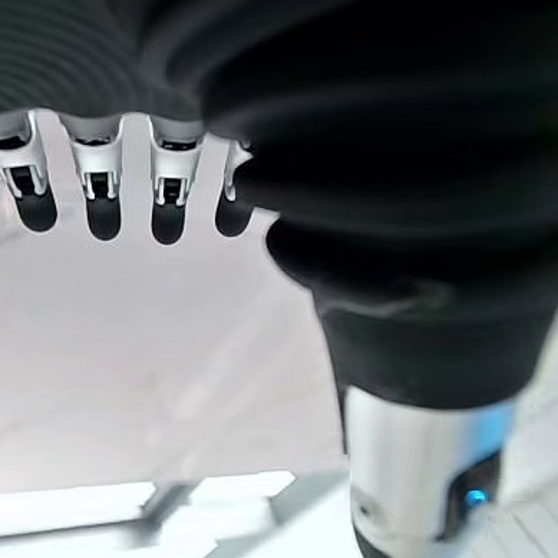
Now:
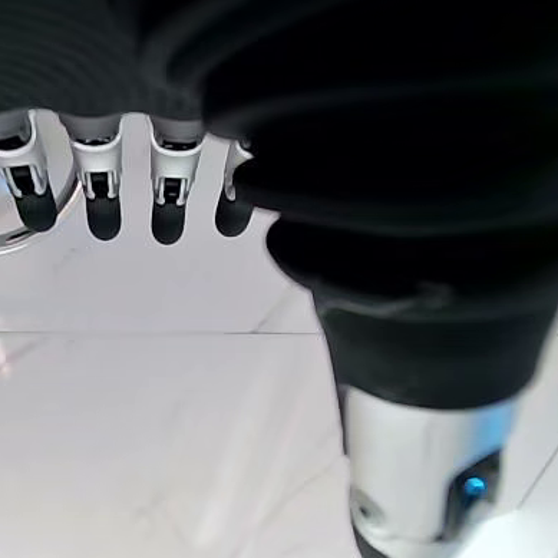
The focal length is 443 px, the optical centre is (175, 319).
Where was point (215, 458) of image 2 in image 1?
[217, 352]
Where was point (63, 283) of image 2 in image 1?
hidden
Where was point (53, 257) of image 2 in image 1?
hidden
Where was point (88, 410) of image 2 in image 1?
[112, 284]
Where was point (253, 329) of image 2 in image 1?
hidden
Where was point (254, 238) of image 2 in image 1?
hidden
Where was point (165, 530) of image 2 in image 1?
[156, 401]
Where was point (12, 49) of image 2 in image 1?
on the gripper
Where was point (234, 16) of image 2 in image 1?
on the gripper
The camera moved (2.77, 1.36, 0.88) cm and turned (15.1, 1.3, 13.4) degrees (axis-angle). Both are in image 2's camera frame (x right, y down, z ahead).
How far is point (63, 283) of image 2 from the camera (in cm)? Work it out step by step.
Same point in image 1: hidden, so can't triangulate
Depth by eye ≈ 56.9 cm
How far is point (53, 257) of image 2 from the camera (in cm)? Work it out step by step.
Same point in image 1: hidden, so can't triangulate
Depth by eye ≈ 55.0 cm
